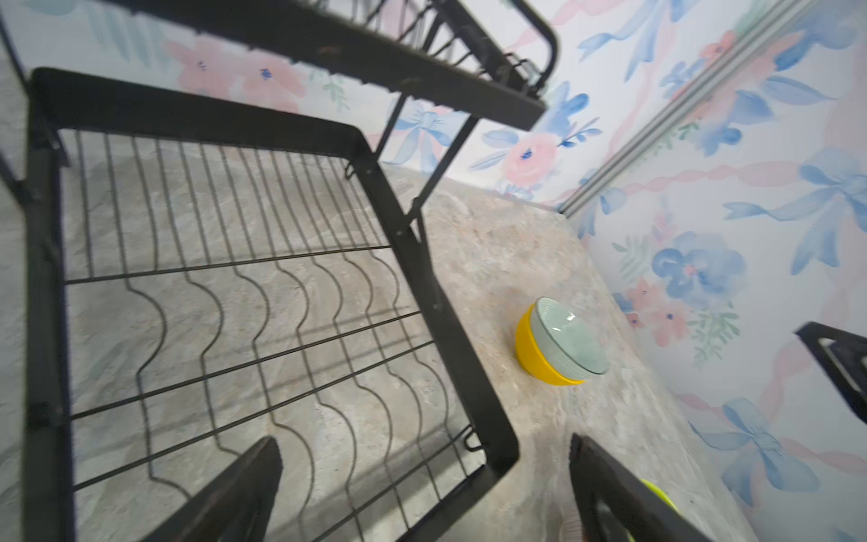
How far left/right must the TCP travel to sit in line with the dish rack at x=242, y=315? No need to be exact.
=> 16 centimeters left
Forward gap along the tool axis between gripper tips and the dish rack? No need to be exact.
=> 16 centimeters
